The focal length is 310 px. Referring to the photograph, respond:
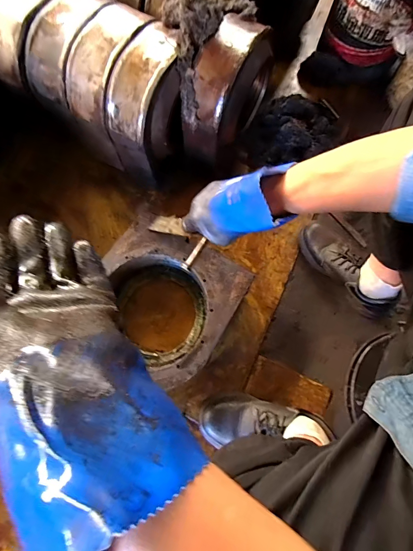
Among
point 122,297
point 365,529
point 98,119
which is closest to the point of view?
point 365,529

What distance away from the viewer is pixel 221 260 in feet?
2.17

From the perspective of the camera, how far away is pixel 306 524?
0.28 meters

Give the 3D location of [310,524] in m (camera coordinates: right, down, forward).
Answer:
(0.088, 0.204, 0.281)

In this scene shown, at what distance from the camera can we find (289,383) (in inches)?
27.97

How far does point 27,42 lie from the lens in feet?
1.94

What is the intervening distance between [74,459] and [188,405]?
1.882 ft

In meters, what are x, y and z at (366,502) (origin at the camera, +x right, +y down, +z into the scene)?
(0.154, 0.214, 0.318)

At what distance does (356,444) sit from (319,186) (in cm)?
29.2

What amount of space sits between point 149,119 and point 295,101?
45.8 cm

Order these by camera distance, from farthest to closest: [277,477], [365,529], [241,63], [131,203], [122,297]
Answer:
[131,203]
[122,297]
[241,63]
[277,477]
[365,529]

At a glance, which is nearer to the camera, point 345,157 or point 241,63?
point 345,157

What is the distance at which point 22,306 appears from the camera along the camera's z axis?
0.833 ft

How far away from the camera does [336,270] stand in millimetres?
711

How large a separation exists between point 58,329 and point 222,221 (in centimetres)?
27.6

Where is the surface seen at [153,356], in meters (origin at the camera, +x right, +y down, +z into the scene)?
(-0.115, 0.173, 0.717)

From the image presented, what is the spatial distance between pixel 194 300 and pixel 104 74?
51.4 centimetres

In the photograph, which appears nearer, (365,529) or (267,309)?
(365,529)

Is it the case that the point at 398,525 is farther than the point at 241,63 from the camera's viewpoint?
No

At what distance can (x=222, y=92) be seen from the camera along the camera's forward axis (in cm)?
57.9

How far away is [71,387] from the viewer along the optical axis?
19.3 centimetres

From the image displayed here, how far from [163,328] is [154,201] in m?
0.32

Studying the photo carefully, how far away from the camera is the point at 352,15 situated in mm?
768
